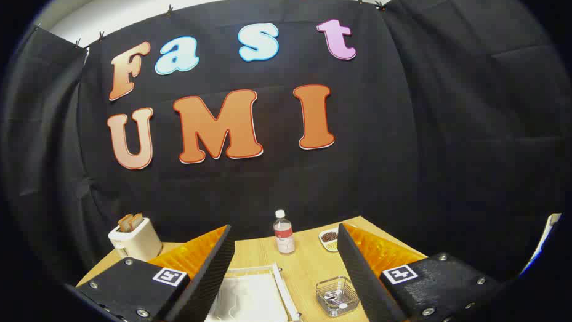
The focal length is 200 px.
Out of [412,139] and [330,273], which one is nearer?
[330,273]

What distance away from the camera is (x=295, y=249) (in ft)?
2.122

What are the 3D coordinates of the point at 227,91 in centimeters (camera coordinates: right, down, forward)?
(-23.4, -31.5, 73.5)

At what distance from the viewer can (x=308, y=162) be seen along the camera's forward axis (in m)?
0.820

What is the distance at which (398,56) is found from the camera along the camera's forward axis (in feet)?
2.654

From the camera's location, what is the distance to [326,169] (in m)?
0.838

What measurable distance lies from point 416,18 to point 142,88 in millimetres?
1393

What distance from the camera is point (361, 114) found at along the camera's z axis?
0.833 meters

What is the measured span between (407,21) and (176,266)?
1.265m

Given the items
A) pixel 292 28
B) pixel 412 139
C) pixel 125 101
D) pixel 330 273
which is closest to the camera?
pixel 330 273

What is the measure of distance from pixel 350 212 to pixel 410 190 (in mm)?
340

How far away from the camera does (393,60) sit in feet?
2.652

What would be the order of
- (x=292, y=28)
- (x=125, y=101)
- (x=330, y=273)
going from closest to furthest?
1. (x=330, y=273)
2. (x=125, y=101)
3. (x=292, y=28)

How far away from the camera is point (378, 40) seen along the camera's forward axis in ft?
2.605

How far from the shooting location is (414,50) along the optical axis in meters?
0.703

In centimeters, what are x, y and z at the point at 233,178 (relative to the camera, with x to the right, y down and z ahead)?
(-20.6, 8.0, 77.8)

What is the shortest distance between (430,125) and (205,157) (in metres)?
0.999

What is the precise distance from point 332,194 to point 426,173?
0.488 m

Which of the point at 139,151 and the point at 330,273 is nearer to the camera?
the point at 330,273

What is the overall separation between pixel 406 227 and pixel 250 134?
0.969 meters

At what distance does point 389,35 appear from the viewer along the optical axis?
0.795m

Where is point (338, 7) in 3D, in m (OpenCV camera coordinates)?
(0.302, -0.965, 0.770)
